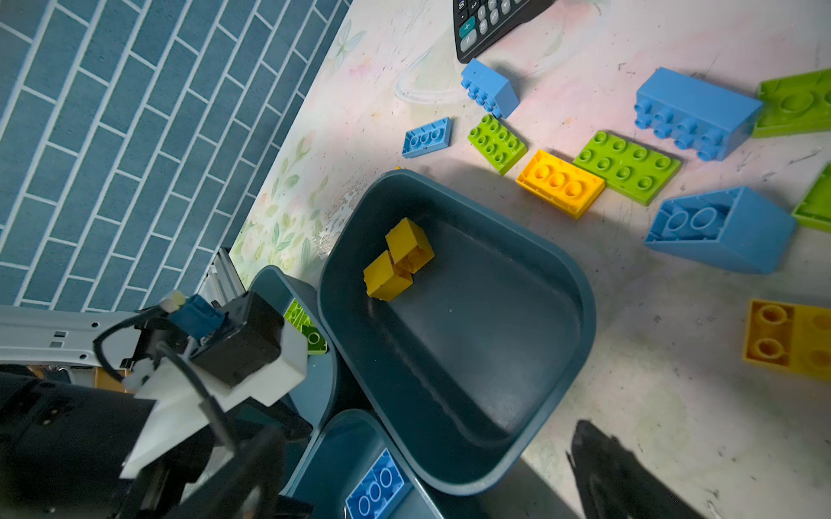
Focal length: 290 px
Which sideways direction is away from the black calculator seen at [483, 18] for the gripper, left or right? -> left
Taking the small lime green lego seen at [491, 139] as the starting point, is the black calculator seen at [483, 18] up or down in the frame? -> up
For the gripper to distance itself from the small lime green lego seen at [491, 139], does it need to move left or right? -> left
